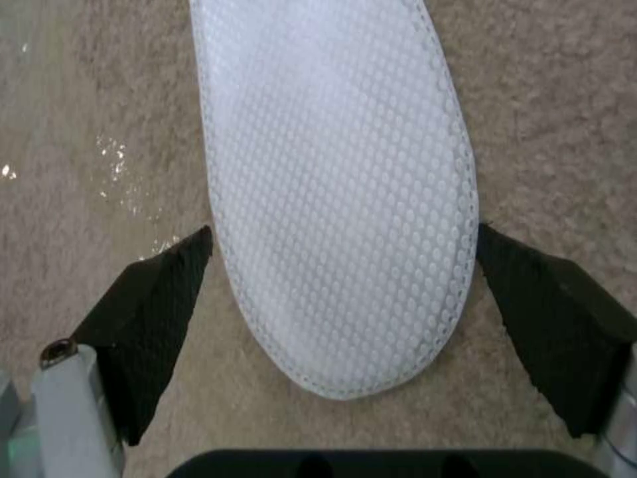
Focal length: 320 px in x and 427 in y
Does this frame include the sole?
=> Yes
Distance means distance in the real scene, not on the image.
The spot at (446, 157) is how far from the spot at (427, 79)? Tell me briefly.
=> About 0.024 meters, straight-line.
